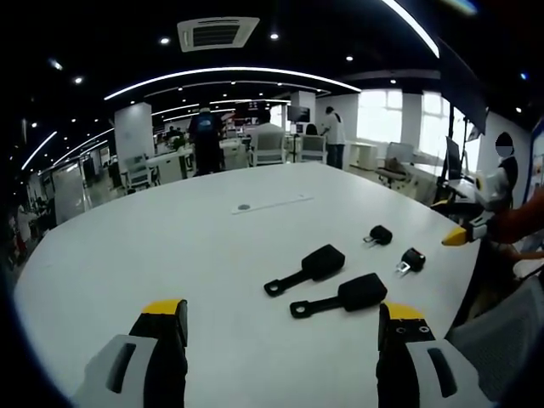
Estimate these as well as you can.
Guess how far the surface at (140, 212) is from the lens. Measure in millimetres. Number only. 575
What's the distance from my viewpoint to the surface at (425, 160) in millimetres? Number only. 2998
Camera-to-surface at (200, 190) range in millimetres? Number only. 764
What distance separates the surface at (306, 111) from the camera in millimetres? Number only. 3903
